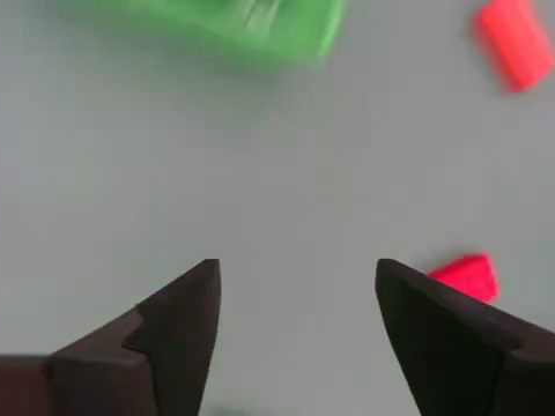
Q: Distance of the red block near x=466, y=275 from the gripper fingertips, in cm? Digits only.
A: 18.7
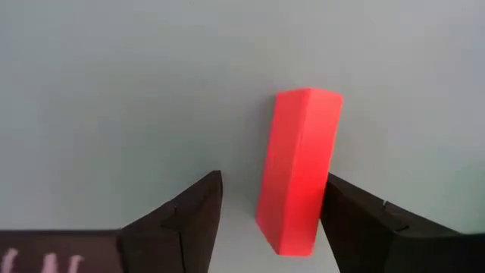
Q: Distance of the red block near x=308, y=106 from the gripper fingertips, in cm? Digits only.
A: 4.0
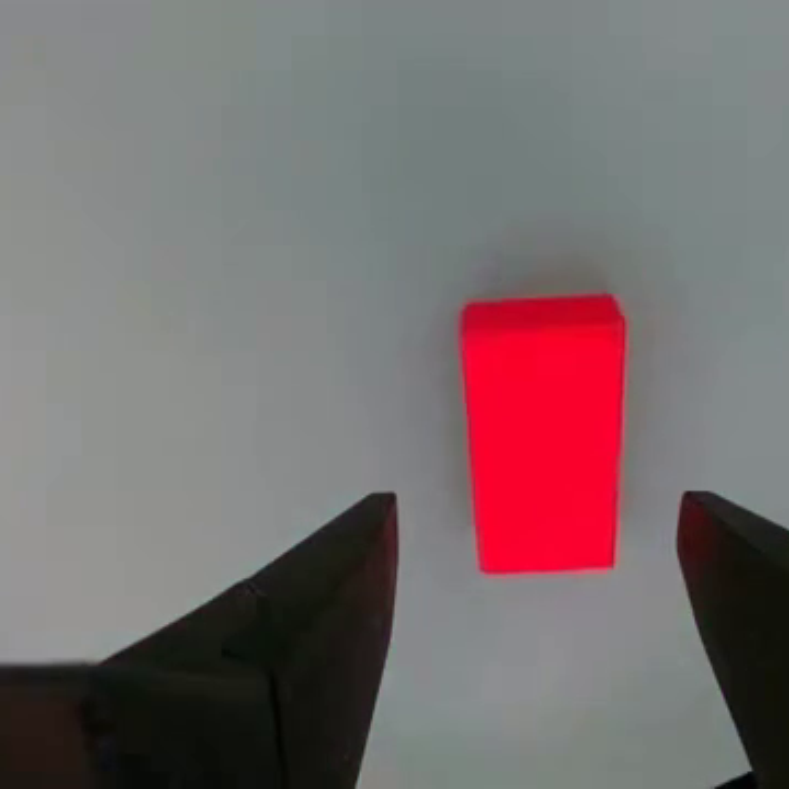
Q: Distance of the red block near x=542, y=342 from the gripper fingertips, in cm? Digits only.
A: 3.6
